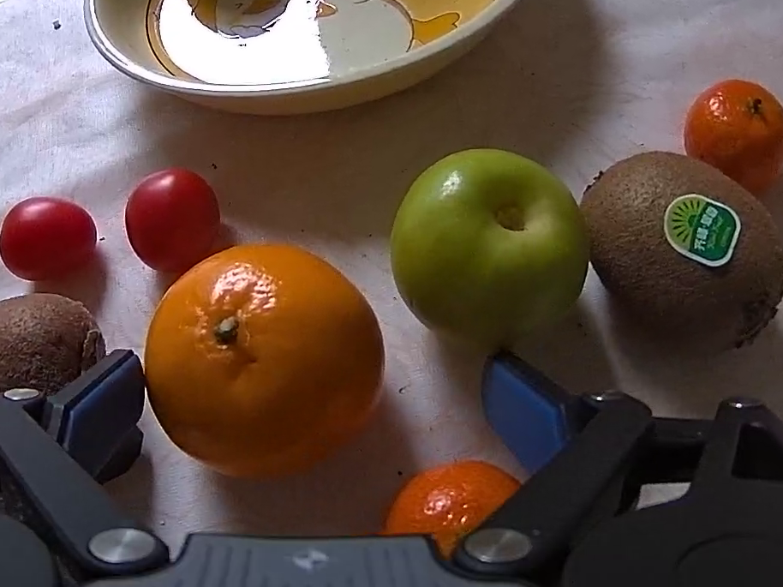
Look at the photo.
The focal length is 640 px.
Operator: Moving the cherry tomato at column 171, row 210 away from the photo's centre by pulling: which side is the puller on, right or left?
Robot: left
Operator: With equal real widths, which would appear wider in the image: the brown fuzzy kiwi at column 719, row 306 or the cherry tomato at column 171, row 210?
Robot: the brown fuzzy kiwi
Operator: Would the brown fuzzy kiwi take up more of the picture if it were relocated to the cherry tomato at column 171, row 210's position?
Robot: no
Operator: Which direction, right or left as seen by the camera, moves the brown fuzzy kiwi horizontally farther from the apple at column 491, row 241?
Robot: right
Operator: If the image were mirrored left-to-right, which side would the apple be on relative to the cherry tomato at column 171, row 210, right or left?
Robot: left
